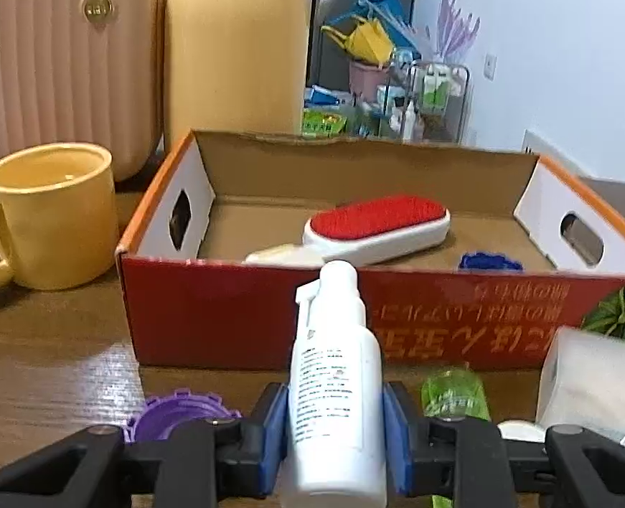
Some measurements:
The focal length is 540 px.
- Is it the case that point (594, 433) is closer to the camera than point (19, 402)? Return a boolean.
- True
- Which is farther away in this picture, point (100, 455) or point (398, 83)?
- Point (398, 83).
- Could you check if point (564, 186) is closer to the camera than 22 centimeters? Return a boolean.
- False
